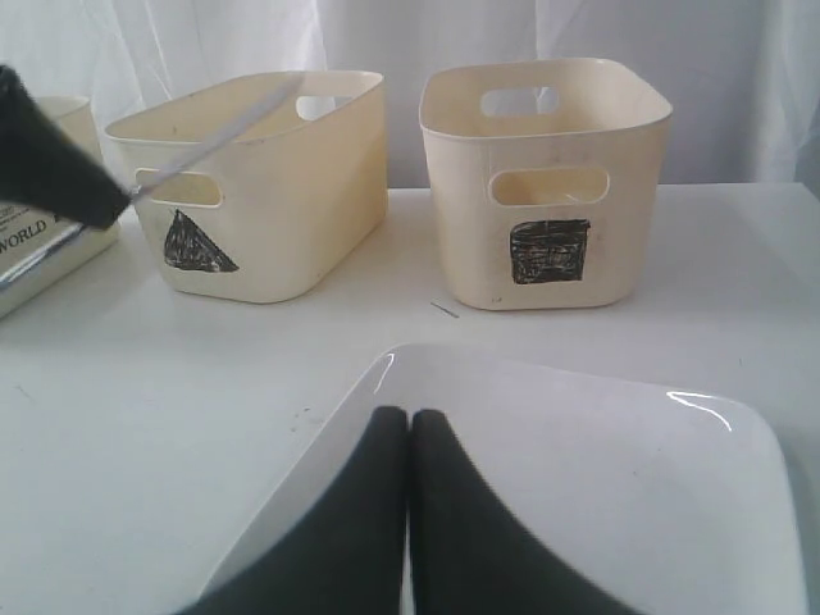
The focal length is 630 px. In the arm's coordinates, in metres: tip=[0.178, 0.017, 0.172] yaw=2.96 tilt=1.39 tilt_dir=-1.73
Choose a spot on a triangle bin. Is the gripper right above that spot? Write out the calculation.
Triangle bin: at (295, 192)
Where the gripper would land: below the picture
Error right in the picture ≈ -0.093 m
Error up in the picture ≈ 0.361 m
Picture right, in the arm's axes = (cos(yaw), sin(yaw)) = (cos(2.96), sin(2.96)) = (-0.984, 0.181)
Picture up, in the arm's axes = (-sin(yaw), cos(yaw)) = (-0.181, -0.984)
Move = error right × picture right + error up × picture up = -0.093 × (-0.984, 0.181) + 0.361 × (-0.181, -0.984) = (0.026, -0.372) m
New position = tip + move = (0.178, 0.017) + (0.026, -0.372) = (0.204, -0.355) m
Distance to move = √(0.026² + (-0.372)²) = 0.373 m
Lined up (within 0.02 m)? 0.373 ≥ 0.02, so no
